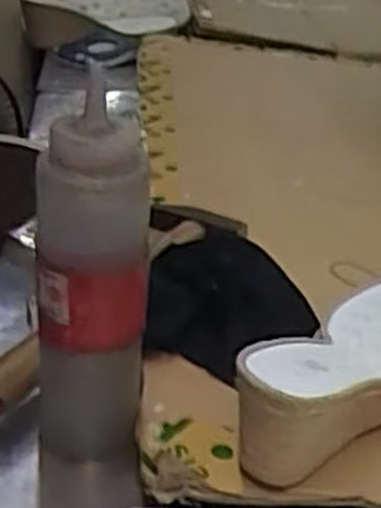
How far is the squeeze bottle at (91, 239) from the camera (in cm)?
48.1
